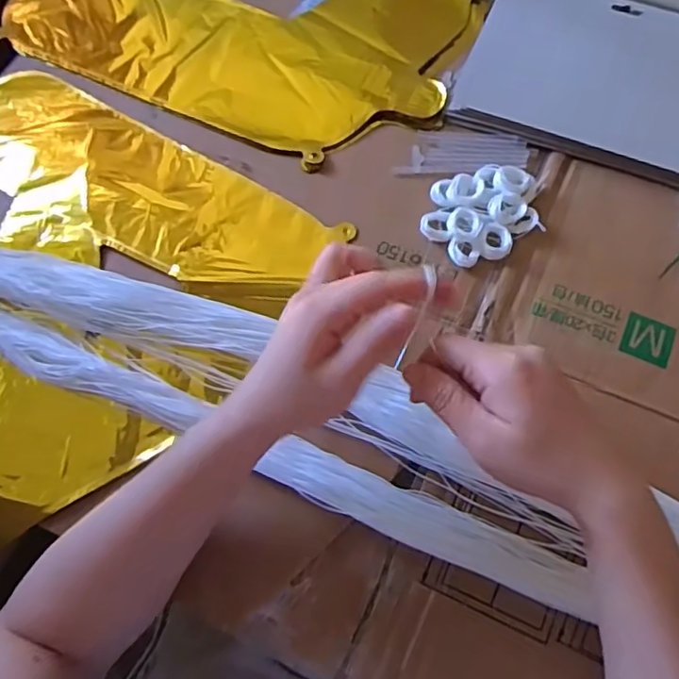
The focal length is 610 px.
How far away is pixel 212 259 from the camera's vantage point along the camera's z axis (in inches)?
18.46

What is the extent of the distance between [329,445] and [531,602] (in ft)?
0.53

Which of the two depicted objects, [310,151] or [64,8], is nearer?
[310,151]

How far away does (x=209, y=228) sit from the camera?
47.6cm

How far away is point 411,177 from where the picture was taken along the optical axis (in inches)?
19.33

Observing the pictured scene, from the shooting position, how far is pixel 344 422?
42.1 centimetres

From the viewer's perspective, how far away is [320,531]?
0.42 m

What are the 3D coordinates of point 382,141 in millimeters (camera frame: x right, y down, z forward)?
(36, -165, 504)

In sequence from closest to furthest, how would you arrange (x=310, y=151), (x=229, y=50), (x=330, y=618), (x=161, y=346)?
(x=330, y=618), (x=161, y=346), (x=310, y=151), (x=229, y=50)

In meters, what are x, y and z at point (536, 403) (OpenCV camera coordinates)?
(0.092, 0.030, 0.282)

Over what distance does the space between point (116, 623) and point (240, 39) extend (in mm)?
484

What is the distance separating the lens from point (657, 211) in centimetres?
47.0

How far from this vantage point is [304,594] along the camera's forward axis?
0.39 metres

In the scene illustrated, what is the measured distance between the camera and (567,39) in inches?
20.44

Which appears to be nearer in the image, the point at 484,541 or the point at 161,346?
the point at 484,541

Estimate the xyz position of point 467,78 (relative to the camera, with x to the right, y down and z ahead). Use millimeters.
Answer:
(108, -221, 513)

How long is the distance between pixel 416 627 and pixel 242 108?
16.66 inches

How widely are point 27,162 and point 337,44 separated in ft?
0.94

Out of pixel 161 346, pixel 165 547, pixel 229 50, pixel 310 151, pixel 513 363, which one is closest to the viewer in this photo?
pixel 513 363

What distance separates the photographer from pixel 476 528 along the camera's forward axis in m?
0.39

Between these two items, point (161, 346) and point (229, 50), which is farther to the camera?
point (229, 50)

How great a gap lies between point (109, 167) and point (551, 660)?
1.589 ft

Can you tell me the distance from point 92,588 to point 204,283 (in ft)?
0.73
